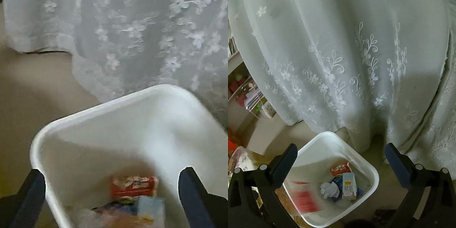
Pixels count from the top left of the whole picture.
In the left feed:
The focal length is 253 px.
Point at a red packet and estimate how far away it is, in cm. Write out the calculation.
Location: (132, 186)
Endpoints: (110, 189), (157, 185)
Size in pixels = sqrt((157 - 110)^2 + (189 - 185)^2) = 47 px
Physical size ≈ 8.7 cm
Depth = focal length * physical size / size in pixels = 253 * 8.7 / 47 = 46.8 cm
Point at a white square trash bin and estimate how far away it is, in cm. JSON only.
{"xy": [215, 135], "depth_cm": 30.6}
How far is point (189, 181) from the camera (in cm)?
10.5
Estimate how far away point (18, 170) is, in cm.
51.2
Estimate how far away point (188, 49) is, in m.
0.468
